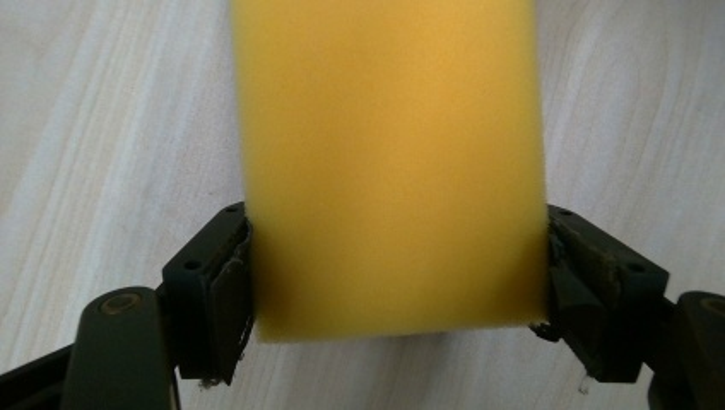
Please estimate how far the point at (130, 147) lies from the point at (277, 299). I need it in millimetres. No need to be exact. 77 mm.
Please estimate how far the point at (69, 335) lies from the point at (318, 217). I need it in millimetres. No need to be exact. 102 mm.
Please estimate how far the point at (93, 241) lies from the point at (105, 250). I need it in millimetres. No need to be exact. 5 mm.
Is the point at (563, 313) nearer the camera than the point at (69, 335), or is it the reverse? The point at (563, 313).
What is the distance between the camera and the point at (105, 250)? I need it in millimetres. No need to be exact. 119 mm.
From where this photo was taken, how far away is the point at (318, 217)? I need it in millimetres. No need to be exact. 82 mm.
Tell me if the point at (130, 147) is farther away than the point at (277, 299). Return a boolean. True
